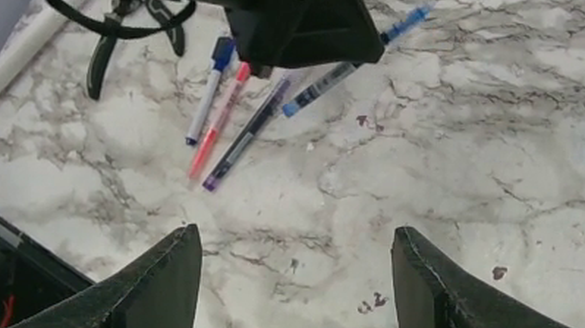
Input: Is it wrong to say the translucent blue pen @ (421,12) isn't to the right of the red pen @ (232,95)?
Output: yes
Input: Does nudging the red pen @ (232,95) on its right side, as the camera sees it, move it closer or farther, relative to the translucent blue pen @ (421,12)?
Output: farther
